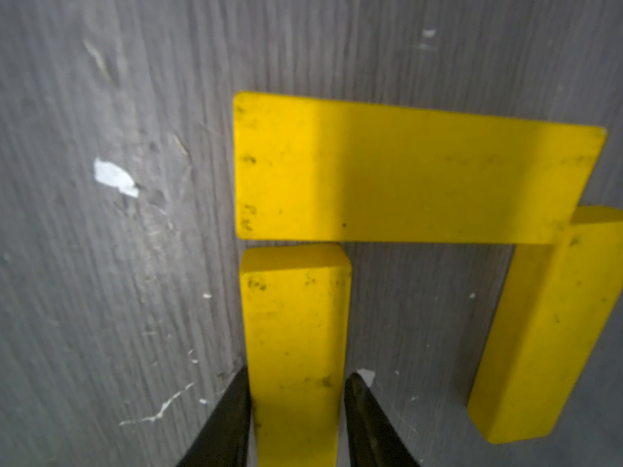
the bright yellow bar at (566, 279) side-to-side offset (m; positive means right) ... 0.075
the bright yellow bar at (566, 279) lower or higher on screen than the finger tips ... higher
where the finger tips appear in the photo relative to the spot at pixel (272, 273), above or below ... below
